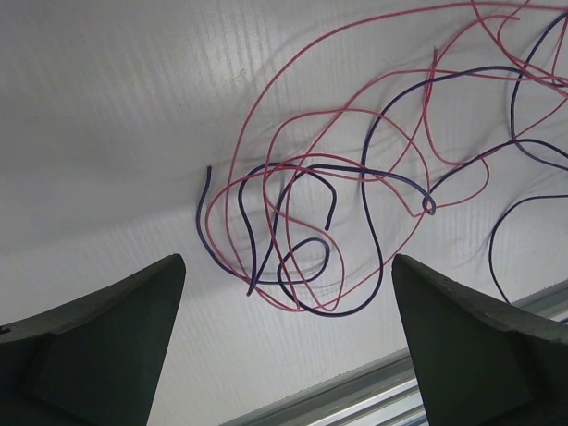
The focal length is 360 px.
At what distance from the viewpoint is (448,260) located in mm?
259

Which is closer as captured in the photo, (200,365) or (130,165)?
(130,165)

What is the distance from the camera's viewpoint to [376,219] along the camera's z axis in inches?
8.81

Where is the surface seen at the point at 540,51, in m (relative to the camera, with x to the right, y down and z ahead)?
(0.150, -0.095, 0.210)

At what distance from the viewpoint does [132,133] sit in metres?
0.16

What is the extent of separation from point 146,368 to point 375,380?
23.5 centimetres

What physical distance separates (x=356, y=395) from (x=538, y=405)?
26.1 cm

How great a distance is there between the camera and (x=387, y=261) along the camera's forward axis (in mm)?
241

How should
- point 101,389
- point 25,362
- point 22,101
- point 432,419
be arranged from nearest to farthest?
point 25,362
point 101,389
point 432,419
point 22,101

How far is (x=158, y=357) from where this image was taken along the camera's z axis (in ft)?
0.39

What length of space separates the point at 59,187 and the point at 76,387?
115 millimetres

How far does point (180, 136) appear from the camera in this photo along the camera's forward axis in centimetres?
16.9

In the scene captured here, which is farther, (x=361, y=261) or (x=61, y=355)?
(x=361, y=261)

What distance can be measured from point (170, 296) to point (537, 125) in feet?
0.81

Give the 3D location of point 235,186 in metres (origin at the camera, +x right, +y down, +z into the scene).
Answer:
(-0.026, -0.013, 0.187)

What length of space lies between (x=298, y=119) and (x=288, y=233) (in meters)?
0.06

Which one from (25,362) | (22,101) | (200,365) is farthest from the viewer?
(200,365)

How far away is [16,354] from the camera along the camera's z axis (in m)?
0.06

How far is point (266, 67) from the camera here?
169 mm

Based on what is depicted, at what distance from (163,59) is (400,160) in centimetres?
13.7

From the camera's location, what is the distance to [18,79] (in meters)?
0.14

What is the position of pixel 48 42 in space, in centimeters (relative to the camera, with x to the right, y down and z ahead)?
(-9.2, -6.6, 14.0)

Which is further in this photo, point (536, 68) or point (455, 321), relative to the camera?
point (536, 68)
